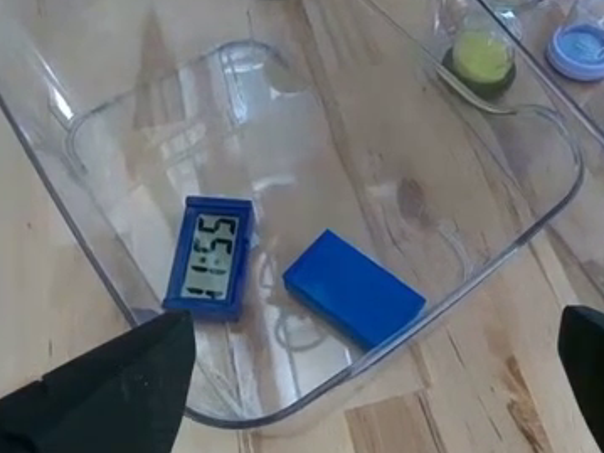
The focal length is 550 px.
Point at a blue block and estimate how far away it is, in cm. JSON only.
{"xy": [352, 288], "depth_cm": 26.0}
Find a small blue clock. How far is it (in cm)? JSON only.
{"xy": [209, 255], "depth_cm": 26.9}
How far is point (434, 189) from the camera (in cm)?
31.2
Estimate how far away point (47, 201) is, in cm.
30.3
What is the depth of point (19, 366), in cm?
25.9
